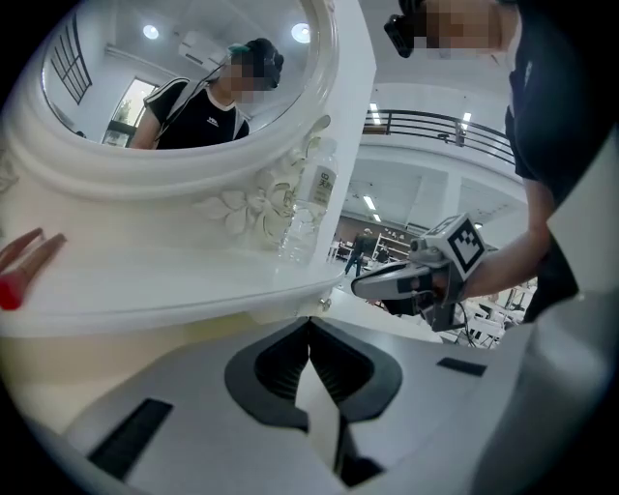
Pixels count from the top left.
1. Say the depth of the surface at (200, 209).
15.7 cm.
2. Say the depth of the surface at (264, 279).
15.1 cm.
3. Say the depth of the surface at (342, 158).
47.7 cm.
4. Say the depth of the surface at (248, 143).
16.3 cm.
